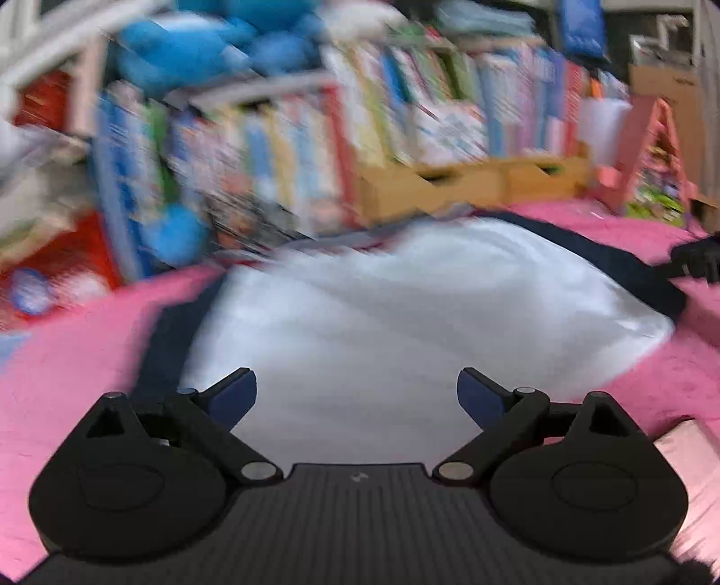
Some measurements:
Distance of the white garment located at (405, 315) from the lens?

The camera is 9.2 inches from the white garment located at (405, 315).

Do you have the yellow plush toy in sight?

No

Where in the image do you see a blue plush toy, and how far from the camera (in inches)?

(180, 49), 12.2 inches

